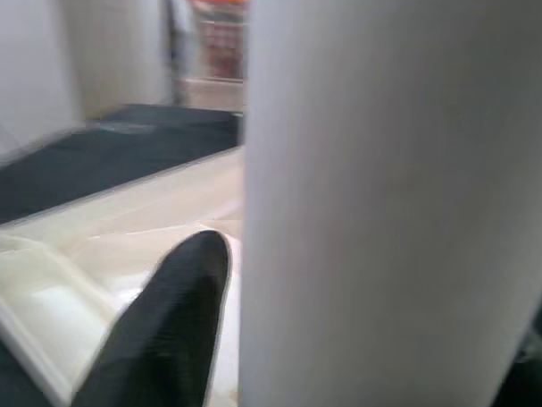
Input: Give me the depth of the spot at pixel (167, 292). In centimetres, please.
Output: Roughly 6.7 centimetres.
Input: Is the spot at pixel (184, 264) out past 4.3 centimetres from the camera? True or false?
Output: True.
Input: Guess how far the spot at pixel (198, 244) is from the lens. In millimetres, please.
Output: 87 millimetres, roughly.
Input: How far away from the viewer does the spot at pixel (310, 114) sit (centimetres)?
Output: 4.9 centimetres, roughly.
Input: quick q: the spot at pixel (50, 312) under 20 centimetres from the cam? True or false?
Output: False.
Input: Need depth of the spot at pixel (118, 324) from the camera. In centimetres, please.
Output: About 6.2 centimetres.
